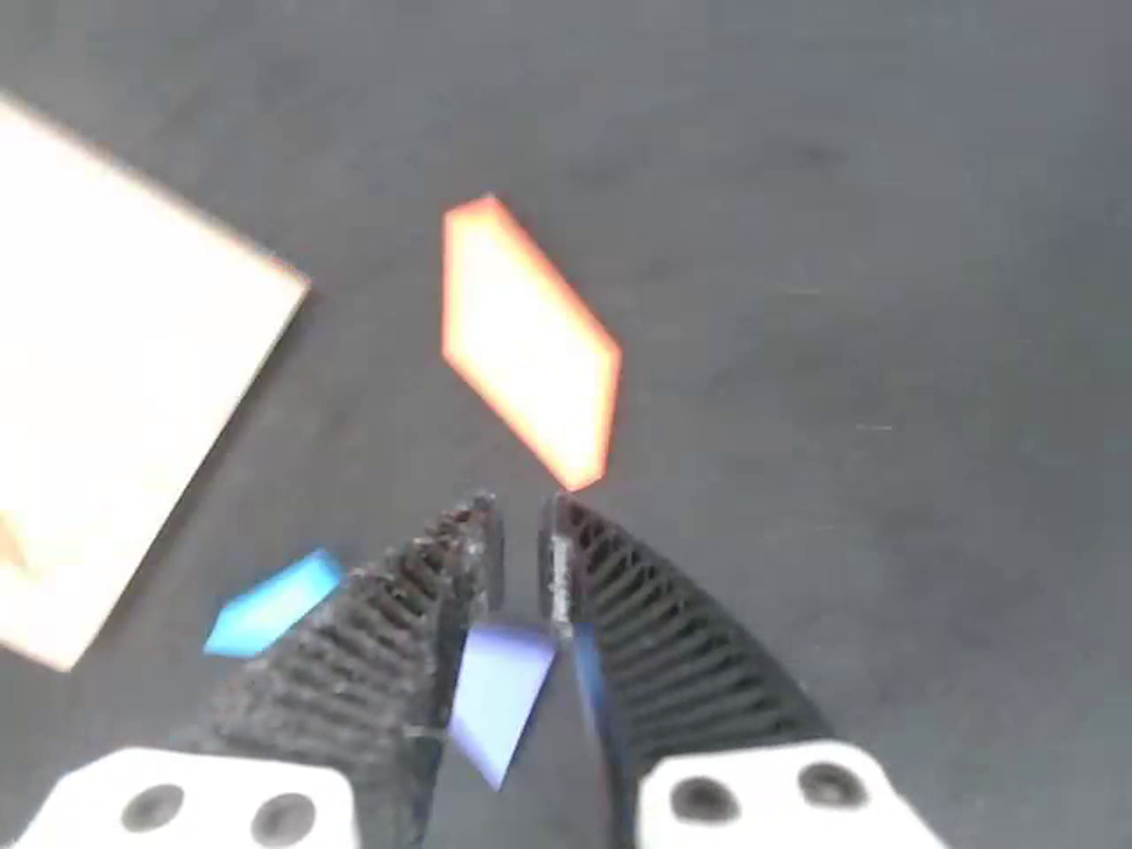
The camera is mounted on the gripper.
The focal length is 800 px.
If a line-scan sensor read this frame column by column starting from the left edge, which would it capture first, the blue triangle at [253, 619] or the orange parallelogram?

the blue triangle

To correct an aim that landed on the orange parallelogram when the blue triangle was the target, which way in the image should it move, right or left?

left

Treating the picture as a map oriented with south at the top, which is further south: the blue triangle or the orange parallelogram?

the orange parallelogram

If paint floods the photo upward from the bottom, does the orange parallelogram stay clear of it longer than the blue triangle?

yes

